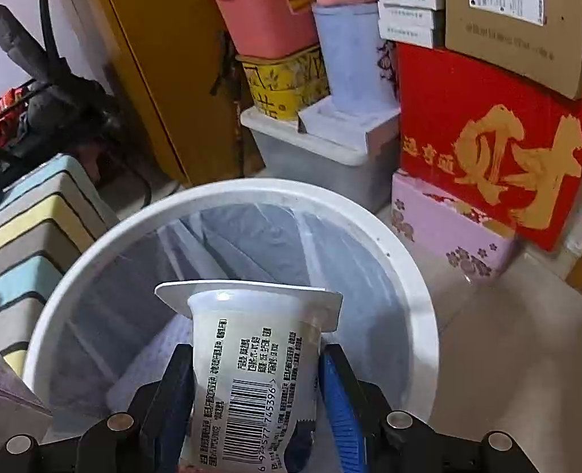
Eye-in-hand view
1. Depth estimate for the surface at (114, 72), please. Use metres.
0.846 meters
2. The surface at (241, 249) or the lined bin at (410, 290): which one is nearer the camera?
the lined bin at (410, 290)
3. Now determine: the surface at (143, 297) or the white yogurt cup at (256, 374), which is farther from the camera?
the surface at (143, 297)
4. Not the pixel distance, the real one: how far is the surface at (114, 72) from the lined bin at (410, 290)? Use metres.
1.022 meters
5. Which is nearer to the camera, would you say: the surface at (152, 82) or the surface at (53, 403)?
the surface at (53, 403)
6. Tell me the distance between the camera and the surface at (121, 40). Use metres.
0.671 meters
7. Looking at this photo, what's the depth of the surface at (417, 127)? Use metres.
0.656 meters
